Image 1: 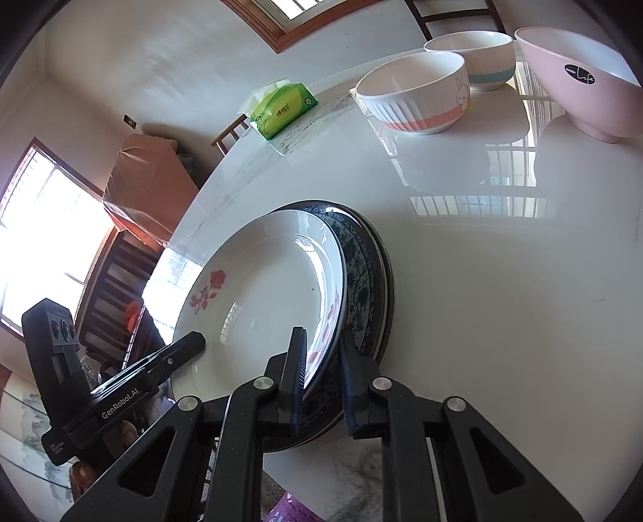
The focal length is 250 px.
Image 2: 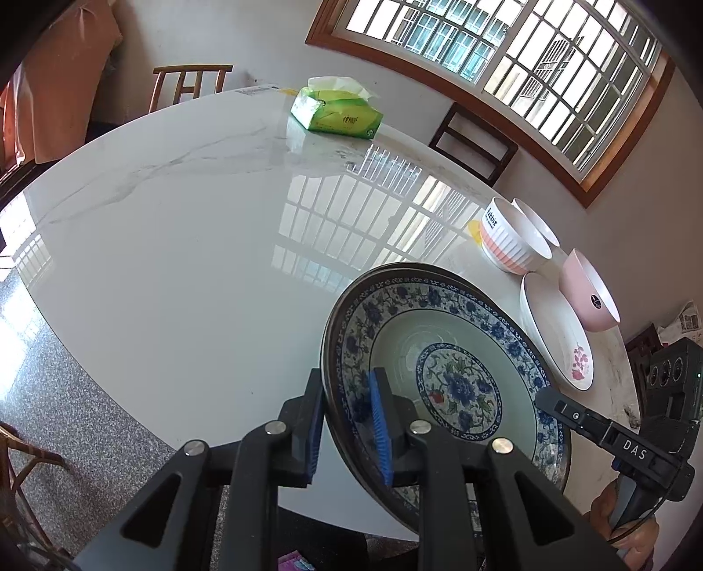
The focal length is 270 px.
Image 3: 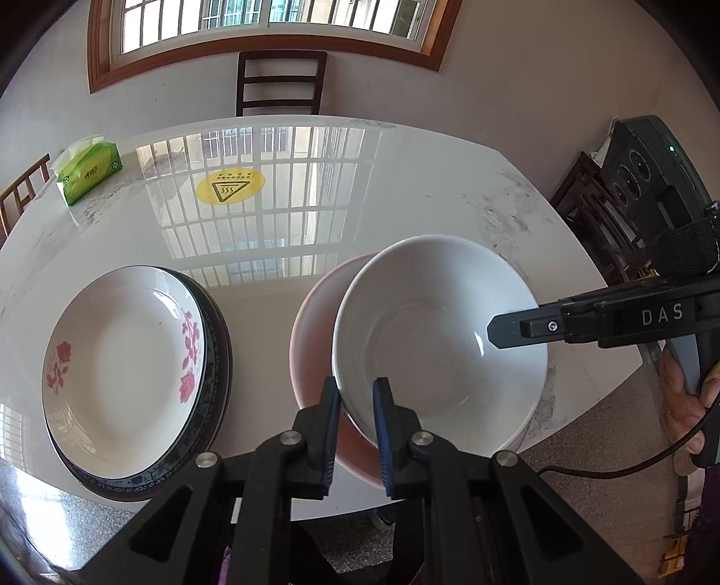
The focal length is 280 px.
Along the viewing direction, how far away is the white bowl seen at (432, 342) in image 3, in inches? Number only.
6.7
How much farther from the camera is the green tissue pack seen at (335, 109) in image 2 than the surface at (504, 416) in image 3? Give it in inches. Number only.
9.7
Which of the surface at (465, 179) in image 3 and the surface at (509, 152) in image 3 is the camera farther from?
surface at (509, 152) in image 3
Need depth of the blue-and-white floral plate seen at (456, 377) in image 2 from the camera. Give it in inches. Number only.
7.2
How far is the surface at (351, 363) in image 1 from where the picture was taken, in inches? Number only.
3.4
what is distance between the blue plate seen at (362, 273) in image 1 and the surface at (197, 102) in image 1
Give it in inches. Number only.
76.9
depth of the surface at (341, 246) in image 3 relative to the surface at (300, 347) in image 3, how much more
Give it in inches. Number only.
6.7
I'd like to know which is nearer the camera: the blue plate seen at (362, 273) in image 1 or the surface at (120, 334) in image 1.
blue plate seen at (362, 273) in image 1
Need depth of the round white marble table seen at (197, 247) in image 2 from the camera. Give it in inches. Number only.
7.6
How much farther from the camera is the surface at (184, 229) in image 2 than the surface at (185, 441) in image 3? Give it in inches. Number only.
2.3
